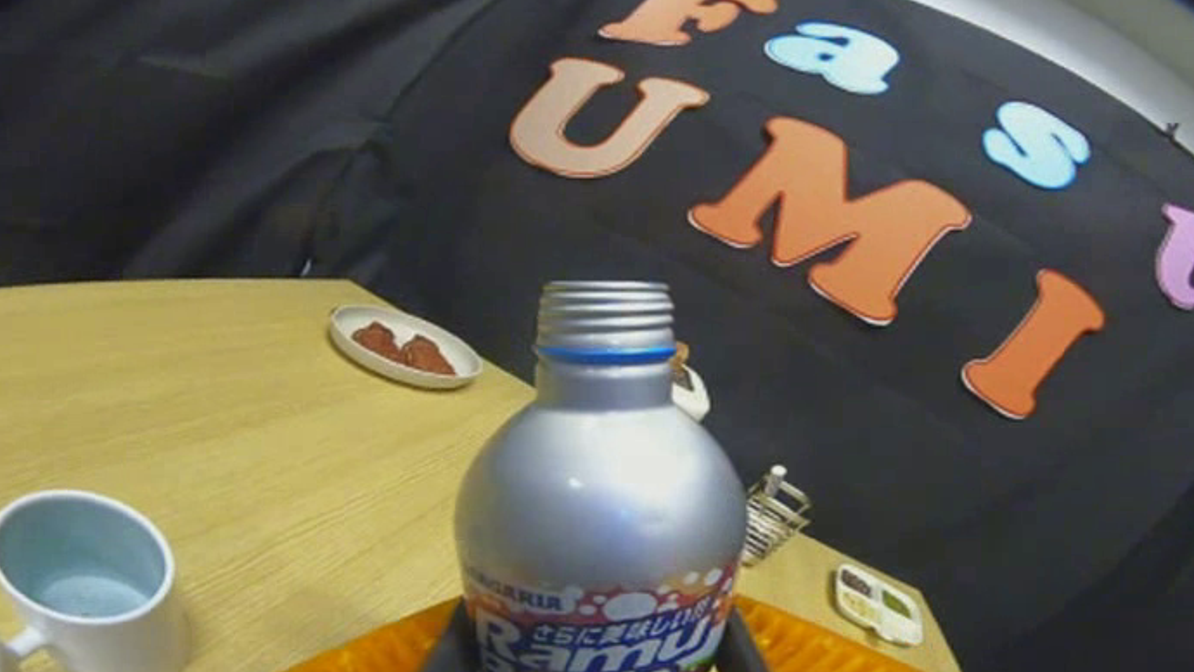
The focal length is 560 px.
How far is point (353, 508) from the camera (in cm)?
37.6
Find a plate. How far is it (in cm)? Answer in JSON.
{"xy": [404, 345], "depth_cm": 71.9}
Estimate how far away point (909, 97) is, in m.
0.662
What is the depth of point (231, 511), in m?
0.293
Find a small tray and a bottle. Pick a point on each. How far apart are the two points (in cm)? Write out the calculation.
Small tray: pixel (878, 605), depth ≈ 63.3 cm
Bottle: pixel (597, 525), depth ≈ 10.0 cm
Difference across the image ≈ 50.1 cm
Depth difference = 63.3 − 10.0 = 53.3 cm
Total distance = √(difference across the image² + depth difference²) = √(50.1² + 53.3²) = 73.1 cm
